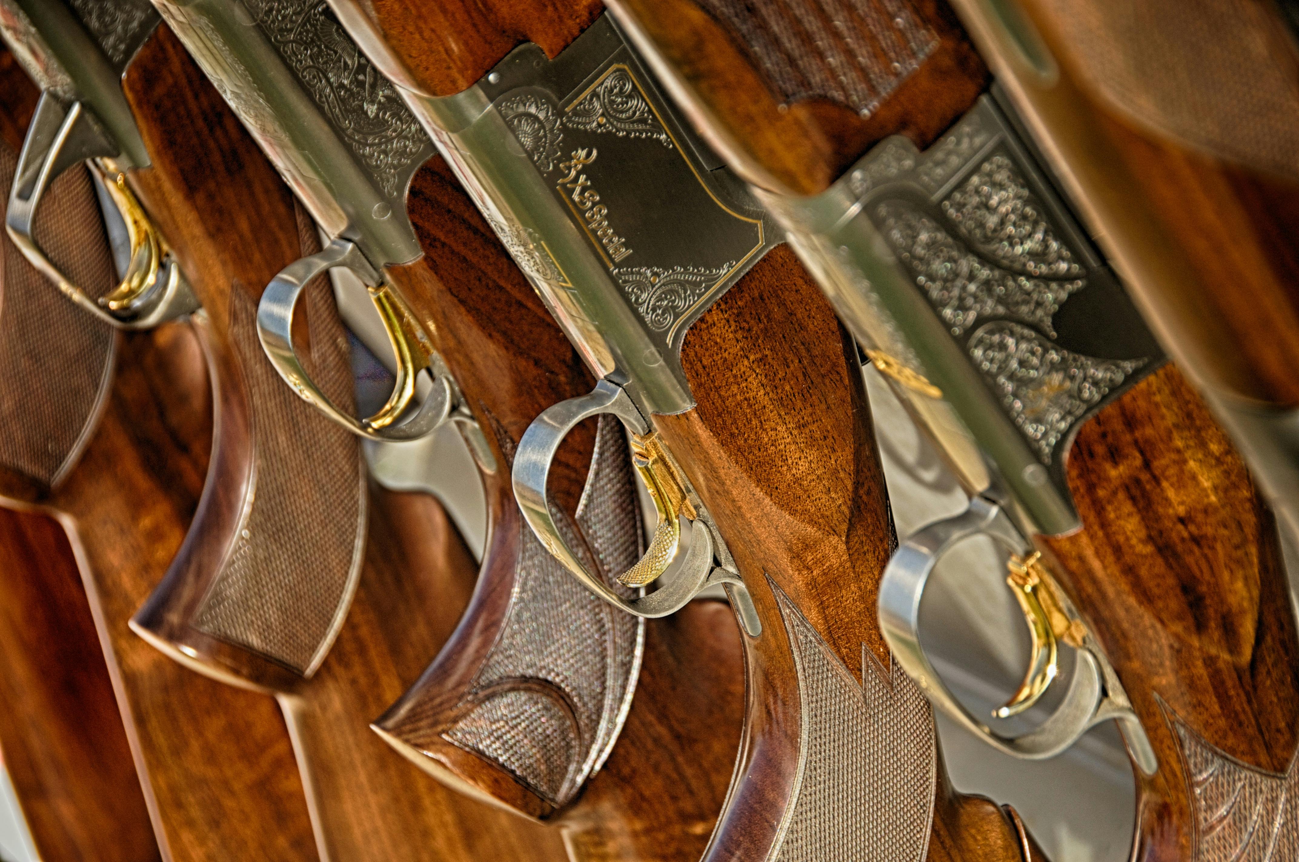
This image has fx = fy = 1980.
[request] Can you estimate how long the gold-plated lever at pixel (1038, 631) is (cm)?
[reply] 3.8
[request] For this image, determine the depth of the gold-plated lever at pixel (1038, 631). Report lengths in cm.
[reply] 50.6
